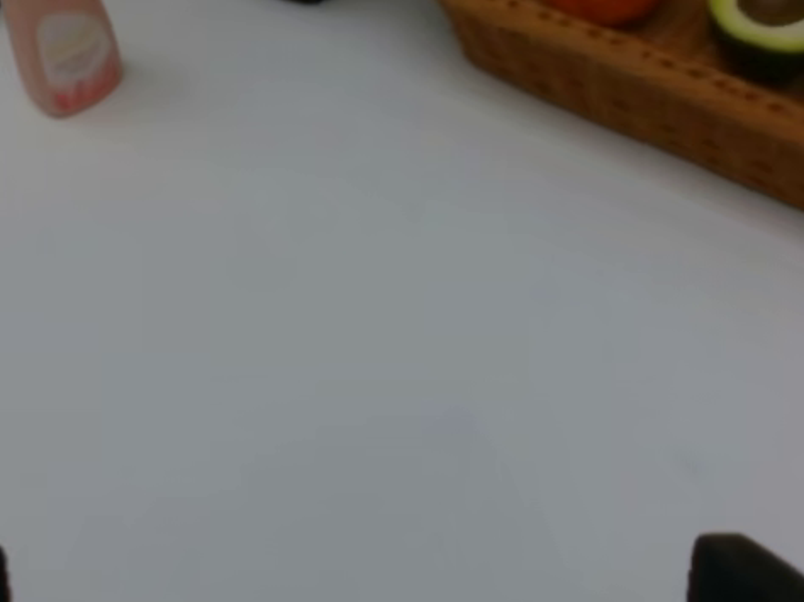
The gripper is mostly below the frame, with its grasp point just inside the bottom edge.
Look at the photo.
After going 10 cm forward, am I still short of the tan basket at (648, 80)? Yes
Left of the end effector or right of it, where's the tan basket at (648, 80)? right
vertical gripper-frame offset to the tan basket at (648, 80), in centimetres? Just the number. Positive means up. +0.3
